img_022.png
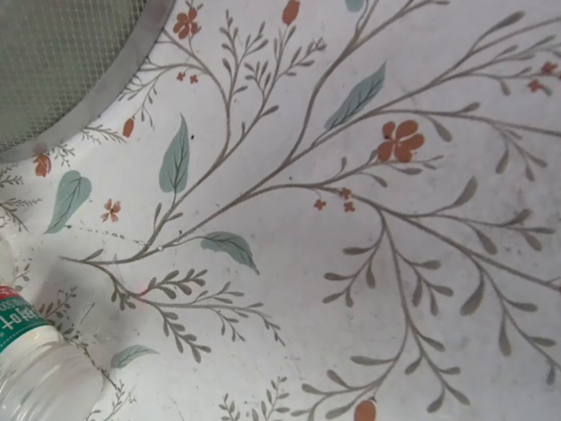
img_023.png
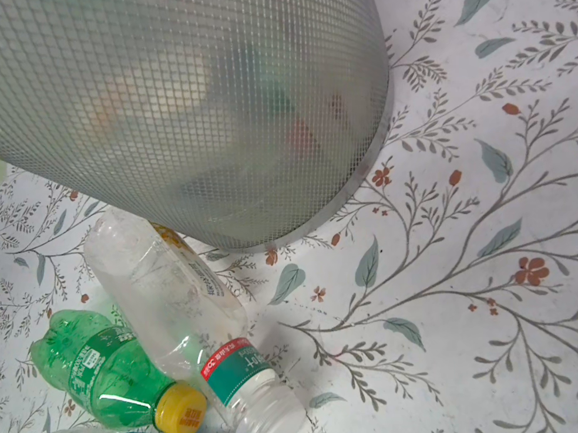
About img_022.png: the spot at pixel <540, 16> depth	0.169 m
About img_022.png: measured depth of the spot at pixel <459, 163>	0.165 m
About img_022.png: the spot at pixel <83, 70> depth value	0.174 m
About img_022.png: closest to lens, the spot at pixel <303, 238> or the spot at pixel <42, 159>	the spot at pixel <303, 238>
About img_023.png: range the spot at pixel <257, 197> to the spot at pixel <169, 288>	0.081 m
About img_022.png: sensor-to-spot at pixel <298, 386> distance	0.160 m
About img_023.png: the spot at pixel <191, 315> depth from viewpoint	0.242 m
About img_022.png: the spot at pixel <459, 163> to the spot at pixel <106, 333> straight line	0.157 m
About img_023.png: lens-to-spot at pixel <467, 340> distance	0.215 m
